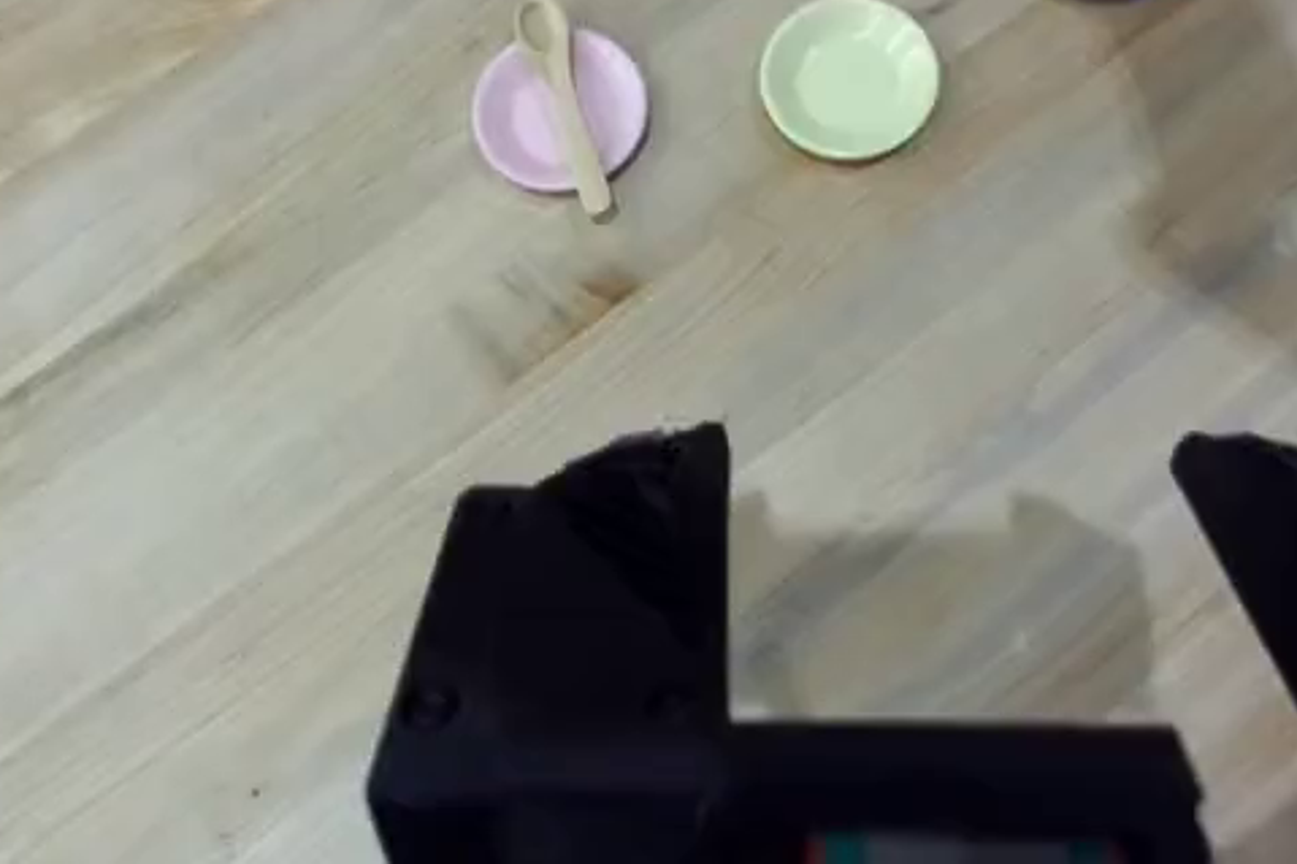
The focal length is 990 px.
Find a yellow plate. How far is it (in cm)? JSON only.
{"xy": [851, 55], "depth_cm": 44.8}
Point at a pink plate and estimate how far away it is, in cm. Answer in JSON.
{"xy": [513, 104], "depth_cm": 45.1}
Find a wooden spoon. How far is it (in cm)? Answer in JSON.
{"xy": [542, 25], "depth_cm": 46.2}
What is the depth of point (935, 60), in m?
0.438
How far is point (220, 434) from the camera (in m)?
0.430
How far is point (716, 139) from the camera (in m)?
0.447
